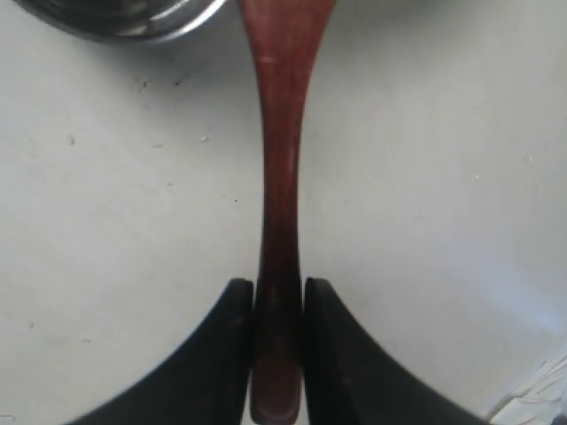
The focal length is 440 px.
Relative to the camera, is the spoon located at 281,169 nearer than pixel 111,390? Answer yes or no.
Yes.
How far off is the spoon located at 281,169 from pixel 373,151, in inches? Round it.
7 in.
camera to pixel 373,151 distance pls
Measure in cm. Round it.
26 cm.
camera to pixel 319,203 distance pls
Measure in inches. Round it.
10 in.
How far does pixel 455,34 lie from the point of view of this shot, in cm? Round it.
24 cm.
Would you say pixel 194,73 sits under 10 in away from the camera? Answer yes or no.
Yes.
